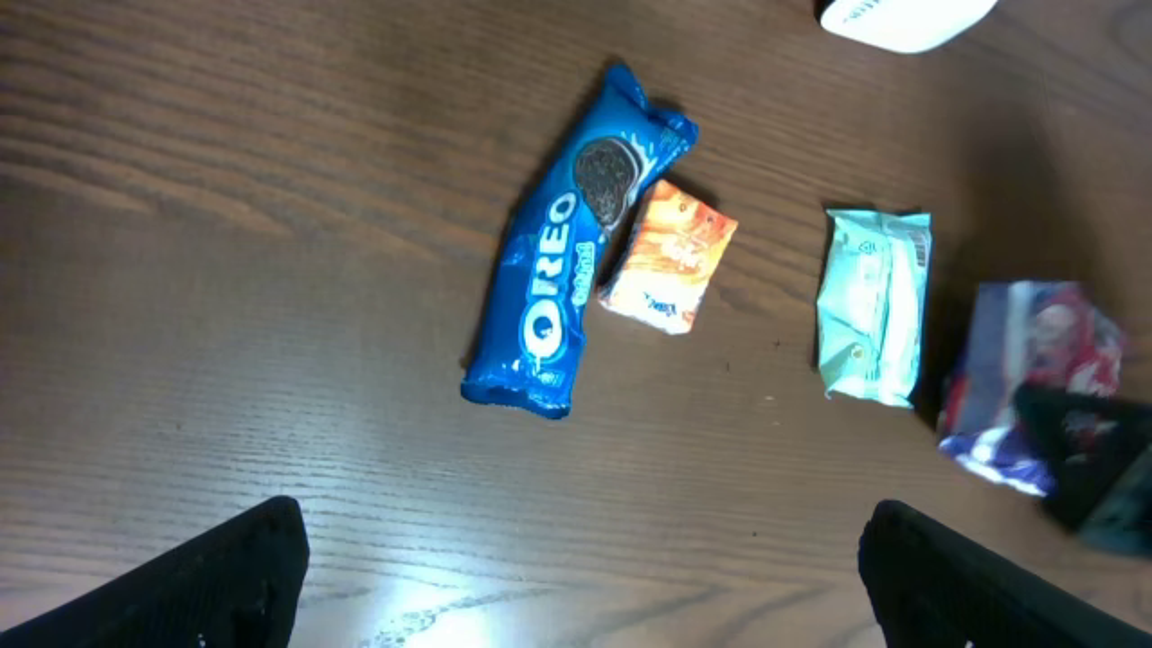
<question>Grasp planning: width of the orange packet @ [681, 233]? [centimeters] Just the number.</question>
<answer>4.8</answer>
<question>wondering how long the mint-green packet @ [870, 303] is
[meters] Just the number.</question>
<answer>0.118</answer>
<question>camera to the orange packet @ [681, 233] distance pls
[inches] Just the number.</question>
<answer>12.4</answer>
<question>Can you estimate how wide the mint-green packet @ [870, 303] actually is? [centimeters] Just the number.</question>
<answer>6.3</answer>
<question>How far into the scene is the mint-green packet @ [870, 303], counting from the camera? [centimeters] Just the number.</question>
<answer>36.1</answer>
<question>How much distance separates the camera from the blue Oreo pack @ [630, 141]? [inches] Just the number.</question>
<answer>11.9</answer>
